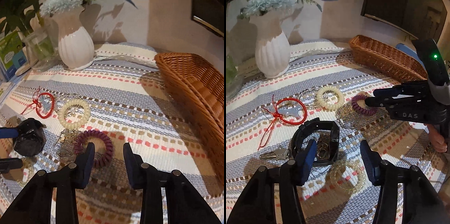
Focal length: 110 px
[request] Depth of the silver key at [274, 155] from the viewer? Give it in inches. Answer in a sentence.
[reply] Measured from the camera, the silver key at [274, 155] is 5.1 inches away.
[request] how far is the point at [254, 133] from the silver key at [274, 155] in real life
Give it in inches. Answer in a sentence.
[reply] The 3D distance between the silver key at [274, 155] and the point at [254, 133] comes to 2.5 inches.
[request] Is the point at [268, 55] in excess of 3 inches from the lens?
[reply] Yes.
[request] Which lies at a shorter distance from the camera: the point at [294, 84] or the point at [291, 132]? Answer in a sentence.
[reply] Of the point at [294, 84] and the point at [291, 132], nearest the camera position is the point at [291, 132].
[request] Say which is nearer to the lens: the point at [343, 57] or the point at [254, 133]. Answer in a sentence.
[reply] Measured from the camera, the closer of the point at [343, 57] and the point at [254, 133] is the point at [254, 133].
